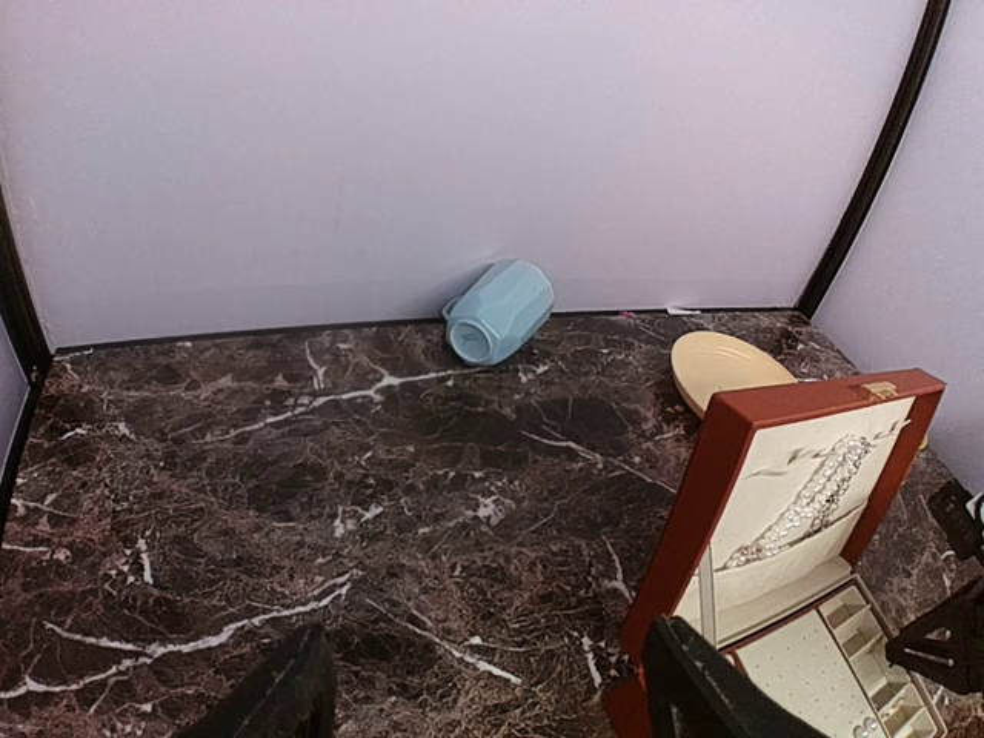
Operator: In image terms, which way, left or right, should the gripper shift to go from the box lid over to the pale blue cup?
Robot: Left.
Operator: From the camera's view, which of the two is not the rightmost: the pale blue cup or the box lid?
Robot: The pale blue cup.
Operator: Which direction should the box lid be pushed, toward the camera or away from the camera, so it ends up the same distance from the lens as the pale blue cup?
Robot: Away from the camera.
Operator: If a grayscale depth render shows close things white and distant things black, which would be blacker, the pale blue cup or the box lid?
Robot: The pale blue cup.
